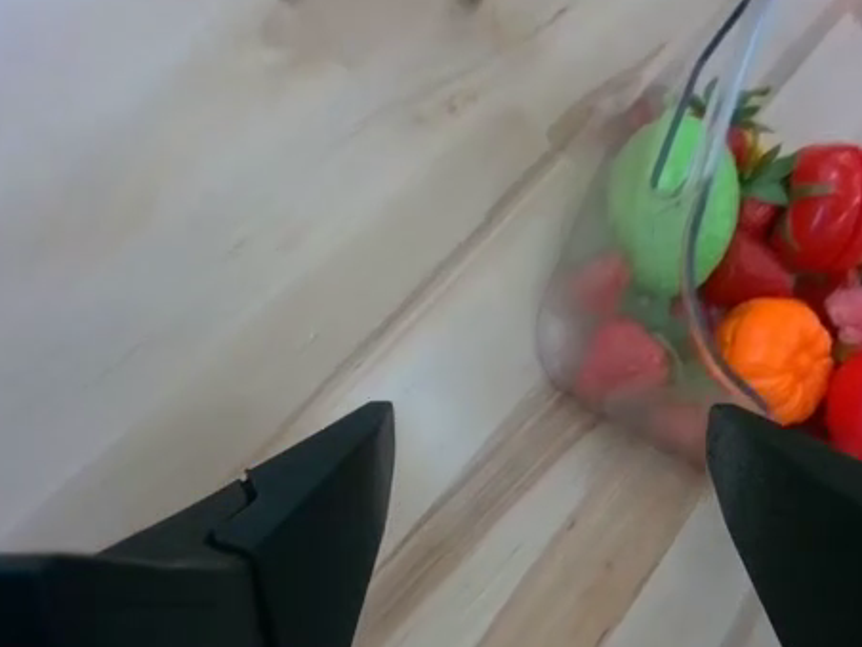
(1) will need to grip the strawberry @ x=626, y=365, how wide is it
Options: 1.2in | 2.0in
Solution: 1.2in
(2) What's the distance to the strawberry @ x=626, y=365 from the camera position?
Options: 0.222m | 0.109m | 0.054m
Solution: 0.222m
